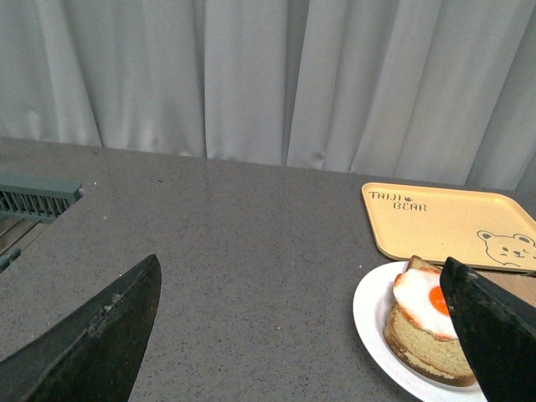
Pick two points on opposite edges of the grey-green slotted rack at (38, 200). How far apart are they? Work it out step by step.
Physical size ≈ 8.6 cm
Edge pixels: (37, 219), (41, 177)
Size in pixels = sqrt((41 - 37)^2 + (219 - 177)^2) = 42 px
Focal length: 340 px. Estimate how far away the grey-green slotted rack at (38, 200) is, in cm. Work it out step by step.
Distance from the camera = focal length * physical size / size in pixels = 340 * 8.6 / 42 = 69.6 cm
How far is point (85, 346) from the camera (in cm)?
6.4
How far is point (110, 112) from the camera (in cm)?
75.4
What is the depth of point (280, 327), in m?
0.40
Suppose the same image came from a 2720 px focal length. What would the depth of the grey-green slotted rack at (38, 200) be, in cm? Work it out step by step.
Distance from the camera = focal length * physical size / size in pixels = 2720 * 8.6 / 42 = 557.0 cm
